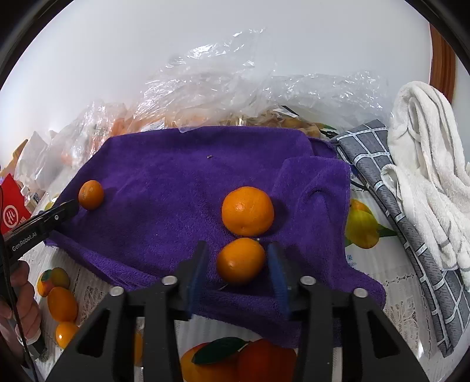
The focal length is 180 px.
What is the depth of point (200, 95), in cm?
25.5
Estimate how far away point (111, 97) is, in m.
0.304
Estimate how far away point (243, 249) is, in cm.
10.7
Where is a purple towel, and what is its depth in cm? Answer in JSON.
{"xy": [167, 182], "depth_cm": 21.2}
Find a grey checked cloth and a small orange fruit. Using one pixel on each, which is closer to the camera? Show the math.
Grey checked cloth: at (361, 146), depth ≈ 18.7 cm
Small orange fruit: at (247, 208), depth ≈ 13.3 cm
Compare the depths: 13.3 < 18.7
Answer: small orange fruit
